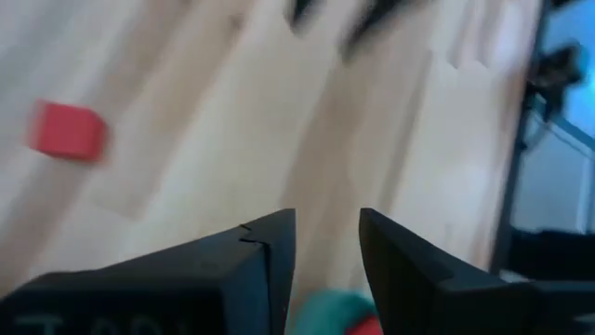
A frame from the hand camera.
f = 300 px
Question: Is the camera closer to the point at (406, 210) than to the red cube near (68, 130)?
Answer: No.

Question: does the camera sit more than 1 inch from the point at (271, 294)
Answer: Yes.

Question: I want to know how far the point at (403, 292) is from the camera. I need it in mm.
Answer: Approximately 71 millimetres.

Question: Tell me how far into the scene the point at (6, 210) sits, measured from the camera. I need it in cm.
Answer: About 19.4 centimetres.

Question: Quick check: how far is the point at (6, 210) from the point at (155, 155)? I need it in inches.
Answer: Roughly 3.8 inches.

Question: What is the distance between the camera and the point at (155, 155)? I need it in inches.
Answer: About 9.0 inches from the camera.

